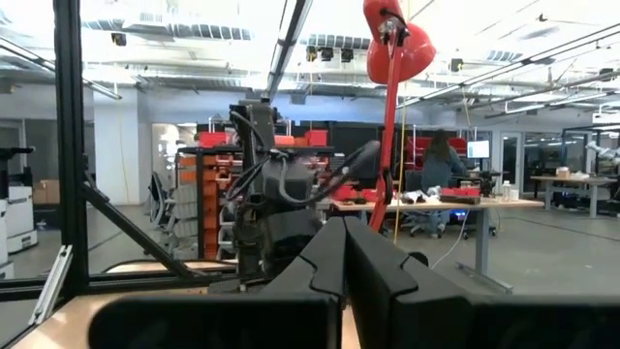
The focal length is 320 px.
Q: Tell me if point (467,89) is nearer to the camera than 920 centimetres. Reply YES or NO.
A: YES
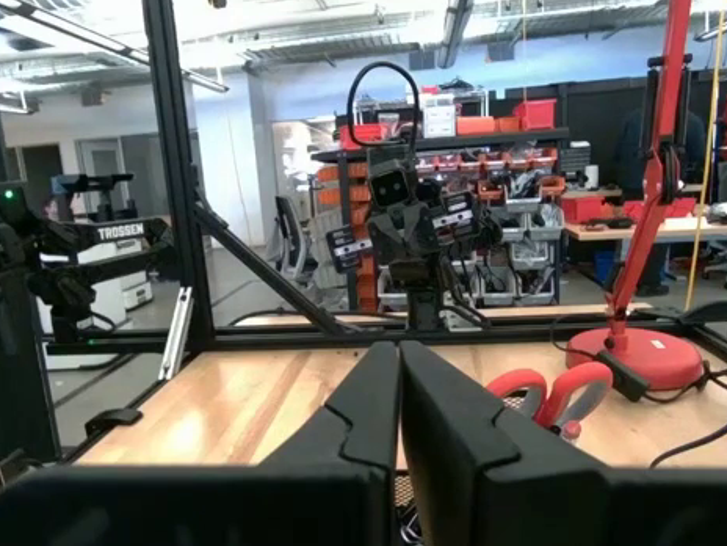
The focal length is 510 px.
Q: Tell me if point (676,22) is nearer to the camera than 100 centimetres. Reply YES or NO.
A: YES
